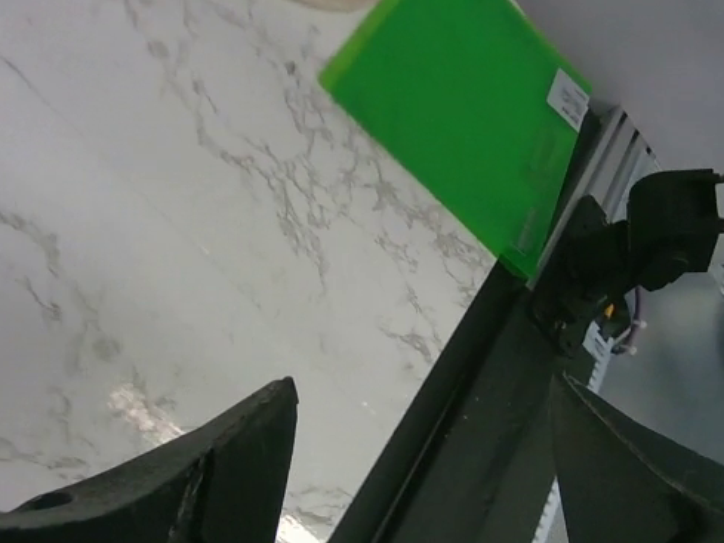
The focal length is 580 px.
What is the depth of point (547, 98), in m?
0.631
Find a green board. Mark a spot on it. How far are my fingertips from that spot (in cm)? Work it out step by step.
Where the fingertips would meet: at (419, 388), depth ≈ 14.9 cm
Green board: at (444, 73), depth ≈ 53.8 cm
Forward = object depth − fingertip depth = 53.8 − 14.9 = 38.9 cm
Right of the fingertips ≈ 1.9 cm
Down from the fingertips ≈ -24.4 cm
Total distance = √(forward² + right² + down²) = √(38.9² + 1.9² + (-24.4)²) = 46.0 cm
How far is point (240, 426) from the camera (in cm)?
10.4
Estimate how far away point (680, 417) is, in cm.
64.8
